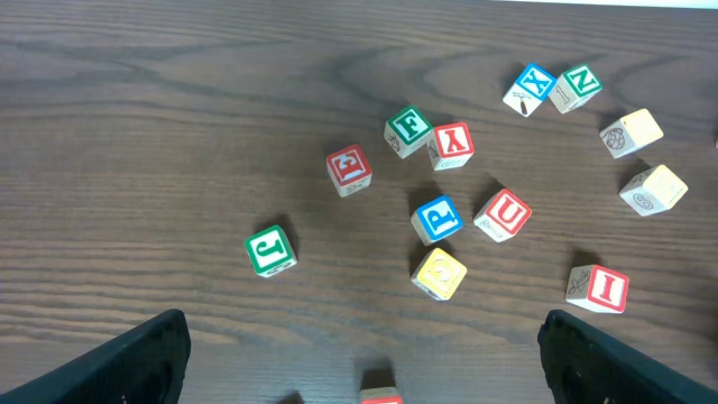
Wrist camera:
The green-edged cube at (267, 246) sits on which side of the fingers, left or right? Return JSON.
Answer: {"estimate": "left"}
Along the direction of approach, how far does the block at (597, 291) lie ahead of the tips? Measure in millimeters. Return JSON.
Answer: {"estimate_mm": 154}
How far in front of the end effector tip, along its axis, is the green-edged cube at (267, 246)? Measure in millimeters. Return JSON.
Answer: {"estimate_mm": 169}
